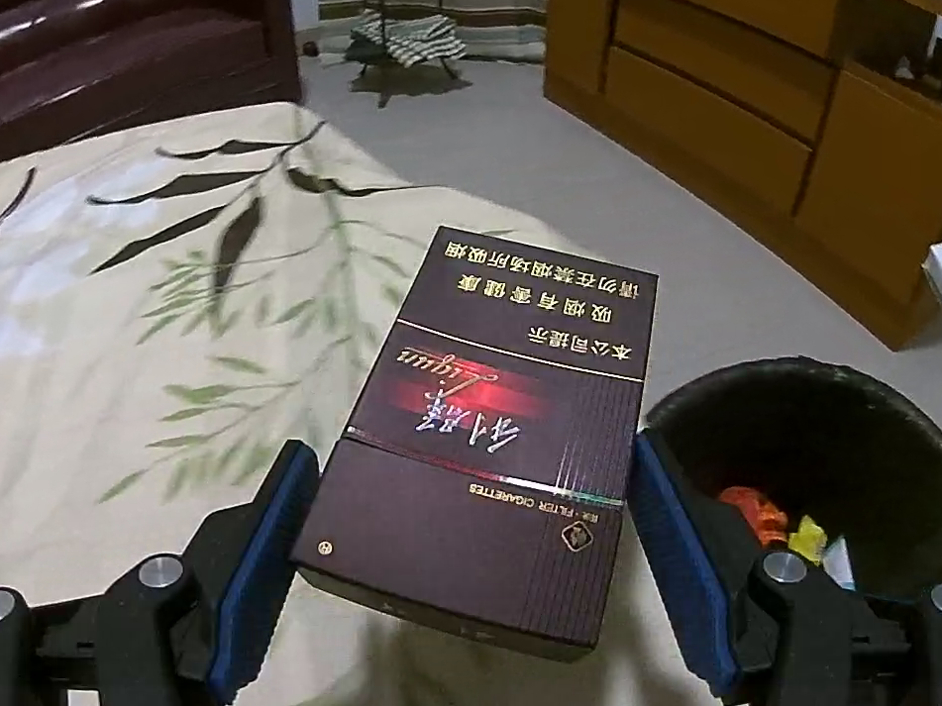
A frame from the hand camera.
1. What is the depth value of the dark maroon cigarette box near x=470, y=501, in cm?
~10.2 cm
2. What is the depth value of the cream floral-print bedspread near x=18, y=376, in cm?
~21.0 cm
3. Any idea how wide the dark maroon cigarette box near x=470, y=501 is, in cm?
~5.3 cm
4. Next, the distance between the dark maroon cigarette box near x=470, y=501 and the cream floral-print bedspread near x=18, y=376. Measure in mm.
~224 mm
